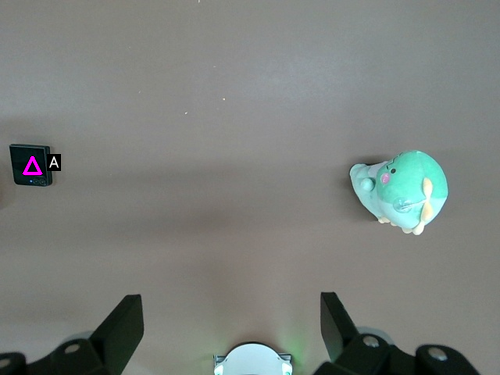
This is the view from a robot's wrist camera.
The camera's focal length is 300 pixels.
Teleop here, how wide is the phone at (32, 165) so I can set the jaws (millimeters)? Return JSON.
{"estimate_mm": 77}
